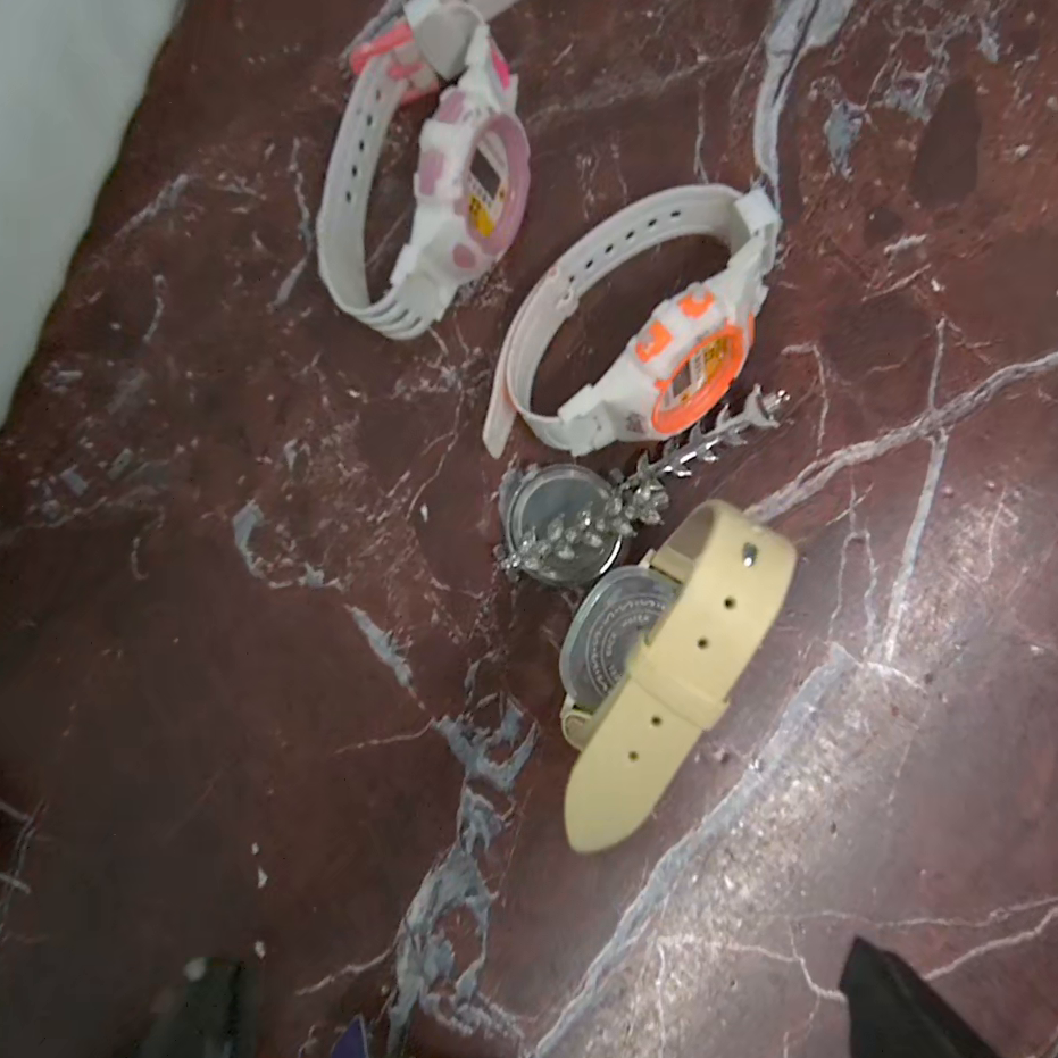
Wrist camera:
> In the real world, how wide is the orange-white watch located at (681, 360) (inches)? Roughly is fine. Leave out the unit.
2
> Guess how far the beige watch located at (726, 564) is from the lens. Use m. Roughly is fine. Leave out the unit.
0.12
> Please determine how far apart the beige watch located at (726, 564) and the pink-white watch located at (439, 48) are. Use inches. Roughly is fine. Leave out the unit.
5
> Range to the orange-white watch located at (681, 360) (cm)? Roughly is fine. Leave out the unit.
15
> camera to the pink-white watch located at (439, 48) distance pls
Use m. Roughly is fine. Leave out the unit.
0.17
